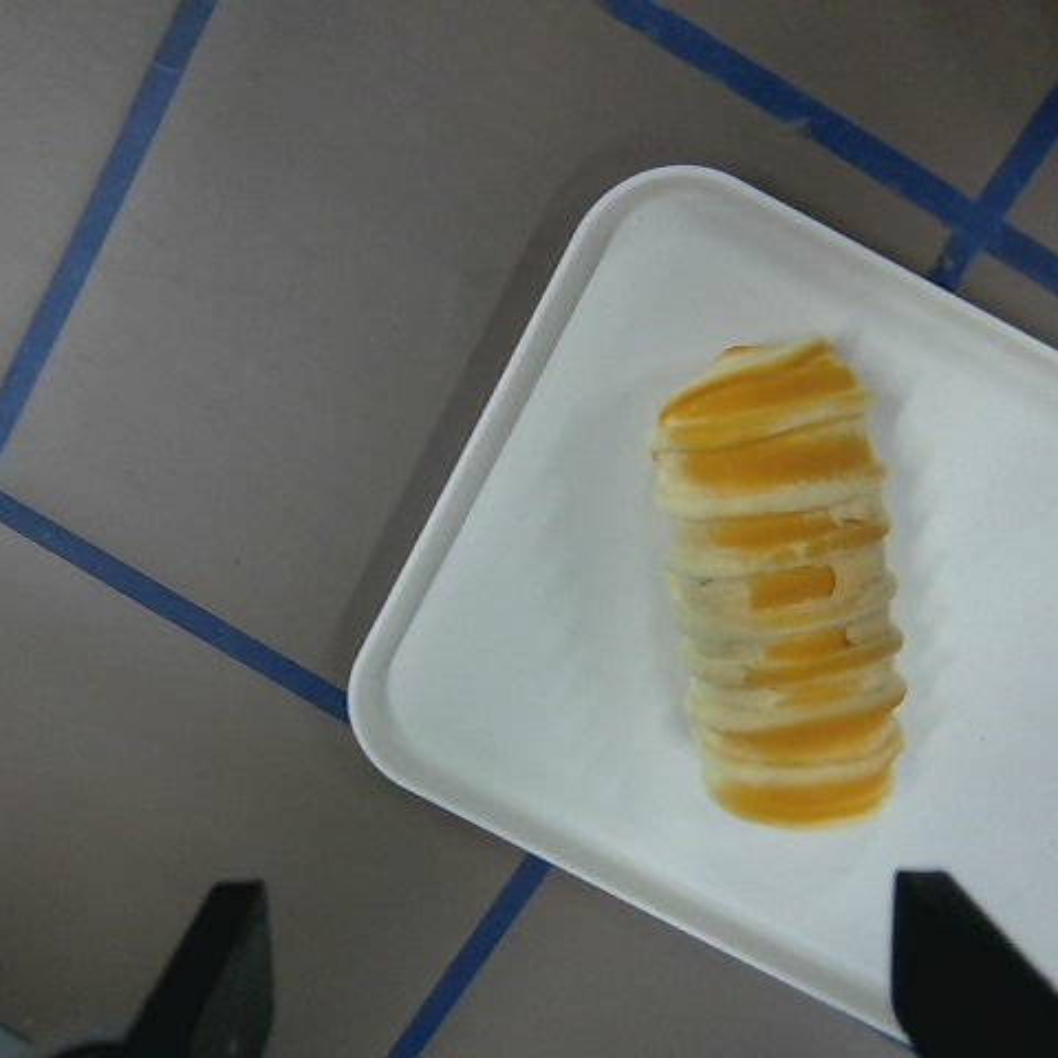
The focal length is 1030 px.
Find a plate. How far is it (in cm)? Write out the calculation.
Location: (516, 682)
Opposite edges: (698, 935), (1010, 329)
Span in the image = √((1010 − 698)² + (935 − 329)²) = 682 px
True span ≈ 22.5 cm
Distance from the camera = focal length × true span / span in the image = 1030 × 22.5 / 682 = 34.0 cm
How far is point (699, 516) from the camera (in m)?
0.295
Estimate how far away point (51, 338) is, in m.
0.336
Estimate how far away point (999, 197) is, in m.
0.305
